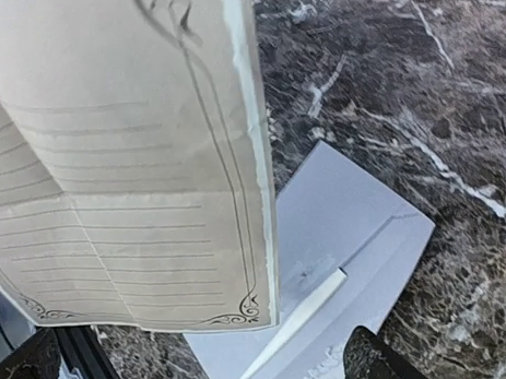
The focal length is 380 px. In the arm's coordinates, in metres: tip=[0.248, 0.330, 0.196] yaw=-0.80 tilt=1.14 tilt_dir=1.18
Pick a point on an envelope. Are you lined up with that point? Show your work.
Envelope: at (353, 237)
Going straight down, the gripper lands at: (382, 344)
Offset right in the image: about -0.010 m
Offset up in the image: about 0.082 m
Image right, in the arm's axes = (cos(yaw), sin(yaw)) = (cos(-0.80), sin(-0.80)) = (0.697, -0.717)
Image up, in the arm's axes = (-sin(yaw), cos(yaw)) = (0.717, 0.697)
Move = offset right * image right + offset up * image up = -0.010 * (0.697, -0.717) + 0.082 * (0.717, 0.697) = (0.052, 0.064) m
Target = tip + move = (0.248, 0.330) + (0.052, 0.064) = (0.300, 0.394) m
Length of the move = sqrt(0.052^2 + 0.064^2) = 0.082 m
Lined up (within 0.02 m)? 0.082 >= 0.02, so no
